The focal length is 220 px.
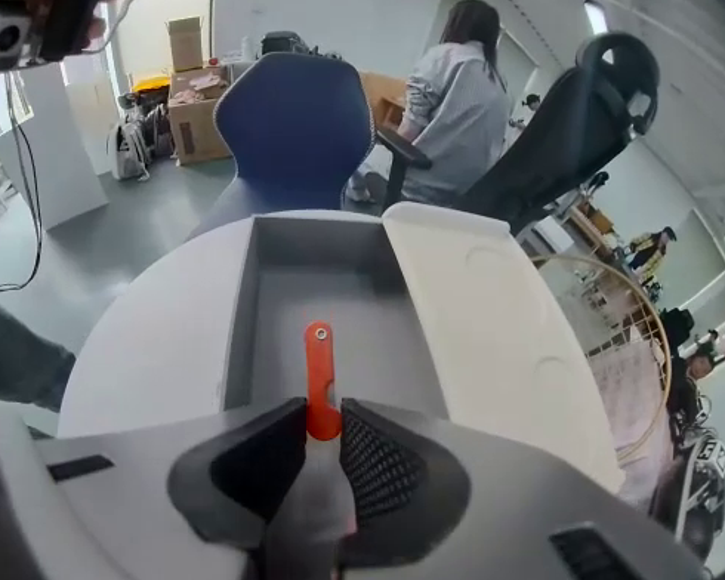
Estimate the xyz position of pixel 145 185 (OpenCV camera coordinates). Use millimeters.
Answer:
(-1451, -737, 1013)

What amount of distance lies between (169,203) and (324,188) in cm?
110.1

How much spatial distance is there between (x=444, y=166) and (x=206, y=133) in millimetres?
1625

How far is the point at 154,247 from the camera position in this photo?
0.813 meters

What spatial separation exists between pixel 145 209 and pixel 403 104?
2.826 meters

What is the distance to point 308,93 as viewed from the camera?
0.465m

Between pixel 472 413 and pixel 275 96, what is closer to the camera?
pixel 472 413

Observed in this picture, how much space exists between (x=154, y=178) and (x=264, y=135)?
136.2cm

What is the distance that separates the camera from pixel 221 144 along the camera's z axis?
1.286 meters

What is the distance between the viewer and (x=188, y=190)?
109.5 cm

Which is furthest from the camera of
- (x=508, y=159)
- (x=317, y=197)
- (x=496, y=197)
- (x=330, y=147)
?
(x=317, y=197)

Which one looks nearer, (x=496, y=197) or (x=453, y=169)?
(x=496, y=197)

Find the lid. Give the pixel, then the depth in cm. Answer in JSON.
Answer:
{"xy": [493, 318], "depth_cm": 14.0}

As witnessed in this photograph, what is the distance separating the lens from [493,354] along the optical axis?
0.409ft

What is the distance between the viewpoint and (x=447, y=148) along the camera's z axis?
24.66 inches

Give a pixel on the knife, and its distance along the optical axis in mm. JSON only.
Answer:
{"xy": [318, 369], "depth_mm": 105}

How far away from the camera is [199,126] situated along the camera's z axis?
109.7 centimetres

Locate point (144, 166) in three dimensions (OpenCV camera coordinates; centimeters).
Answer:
(-154.4, -92.6, 103.1)

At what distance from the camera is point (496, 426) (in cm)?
10.0
